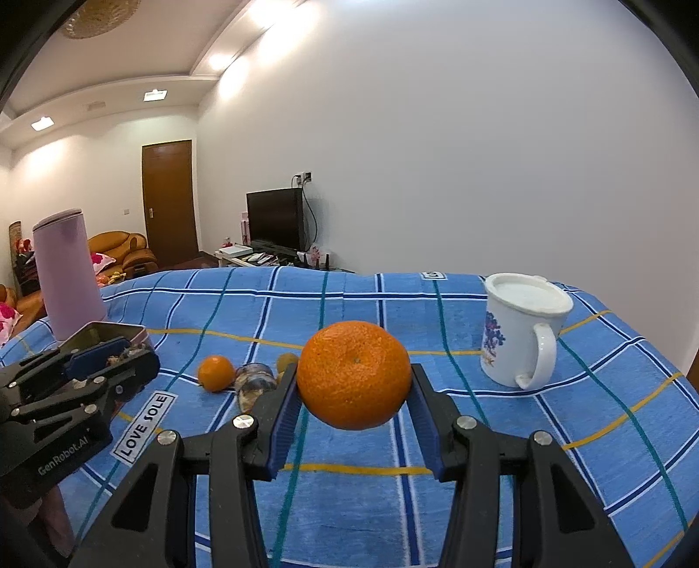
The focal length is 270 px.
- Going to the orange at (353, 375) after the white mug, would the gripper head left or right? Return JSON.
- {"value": "left"}
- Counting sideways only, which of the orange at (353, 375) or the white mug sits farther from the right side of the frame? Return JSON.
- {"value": "the orange"}
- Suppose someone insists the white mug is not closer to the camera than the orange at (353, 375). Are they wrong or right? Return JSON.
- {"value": "right"}
